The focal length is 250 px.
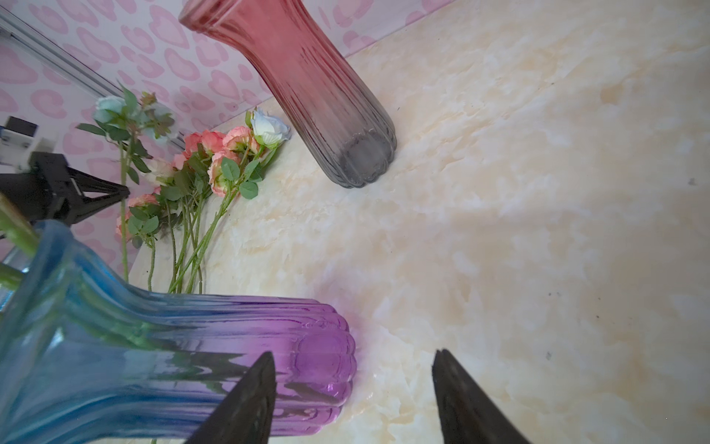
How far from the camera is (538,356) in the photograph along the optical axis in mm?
176

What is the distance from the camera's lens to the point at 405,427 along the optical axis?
199mm

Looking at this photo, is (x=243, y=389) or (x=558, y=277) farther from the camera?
(x=558, y=277)

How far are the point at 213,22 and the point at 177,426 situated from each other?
0.225 metres

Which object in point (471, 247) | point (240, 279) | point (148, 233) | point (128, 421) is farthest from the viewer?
point (148, 233)

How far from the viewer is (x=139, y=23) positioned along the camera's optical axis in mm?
500

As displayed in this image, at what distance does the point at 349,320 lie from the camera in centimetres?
25.9

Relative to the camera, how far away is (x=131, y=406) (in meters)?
0.109

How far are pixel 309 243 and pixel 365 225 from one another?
0.085 meters

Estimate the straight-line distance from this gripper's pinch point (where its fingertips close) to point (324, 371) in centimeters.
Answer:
12.6

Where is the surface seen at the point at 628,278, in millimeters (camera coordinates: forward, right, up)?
(168, 187, -35)

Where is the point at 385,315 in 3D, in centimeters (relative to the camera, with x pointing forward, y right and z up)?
(24.2, 3.2, -8.4)

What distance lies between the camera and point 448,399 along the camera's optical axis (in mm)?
80

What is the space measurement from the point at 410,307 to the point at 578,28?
1.042ft

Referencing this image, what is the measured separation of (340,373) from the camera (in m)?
0.213

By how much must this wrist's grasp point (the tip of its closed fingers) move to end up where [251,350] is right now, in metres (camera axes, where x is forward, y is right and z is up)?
(0.063, -0.063, -0.025)

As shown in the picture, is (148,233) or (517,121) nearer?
(517,121)

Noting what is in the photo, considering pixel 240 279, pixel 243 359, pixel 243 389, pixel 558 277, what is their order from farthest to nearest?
pixel 240 279 → pixel 558 277 → pixel 243 359 → pixel 243 389

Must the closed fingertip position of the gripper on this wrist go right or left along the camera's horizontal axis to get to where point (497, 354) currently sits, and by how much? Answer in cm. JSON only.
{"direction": "right", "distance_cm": 11.0}

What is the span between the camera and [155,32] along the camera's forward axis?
51.2cm

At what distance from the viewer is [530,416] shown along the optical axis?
0.546 ft

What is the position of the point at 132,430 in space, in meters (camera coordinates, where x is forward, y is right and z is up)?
(0.114, -0.102, -0.089)

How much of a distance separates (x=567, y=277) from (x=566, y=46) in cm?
22.8

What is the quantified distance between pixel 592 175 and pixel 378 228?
0.189m

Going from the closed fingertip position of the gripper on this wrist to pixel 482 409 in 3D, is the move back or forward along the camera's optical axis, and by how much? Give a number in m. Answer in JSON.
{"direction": "back", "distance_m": 0.029}

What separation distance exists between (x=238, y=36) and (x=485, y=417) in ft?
0.774
